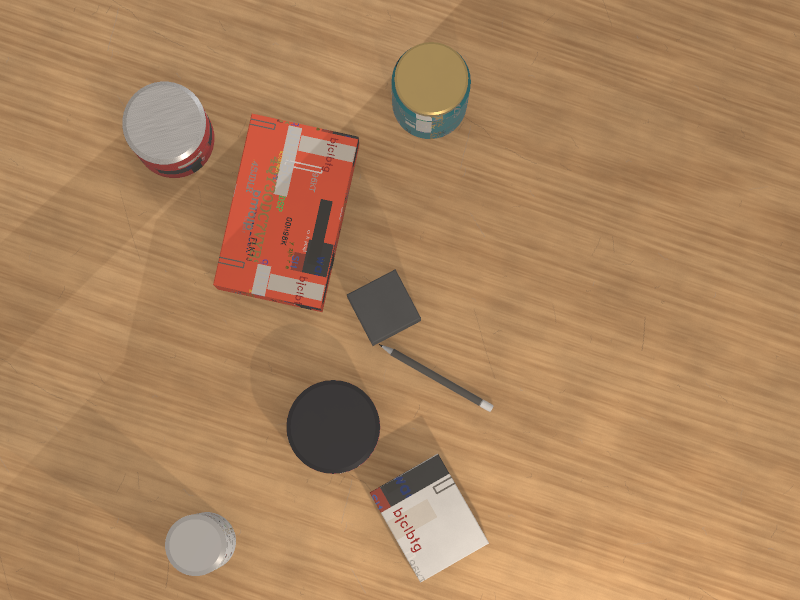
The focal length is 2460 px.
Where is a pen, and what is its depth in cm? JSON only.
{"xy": [438, 378], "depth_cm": 226.3}
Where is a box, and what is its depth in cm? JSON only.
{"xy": [286, 212], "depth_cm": 222.3}
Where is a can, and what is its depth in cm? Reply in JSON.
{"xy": [168, 129], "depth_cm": 217.5}
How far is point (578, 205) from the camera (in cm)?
228.1
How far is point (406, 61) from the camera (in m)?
2.147
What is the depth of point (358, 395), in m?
2.234
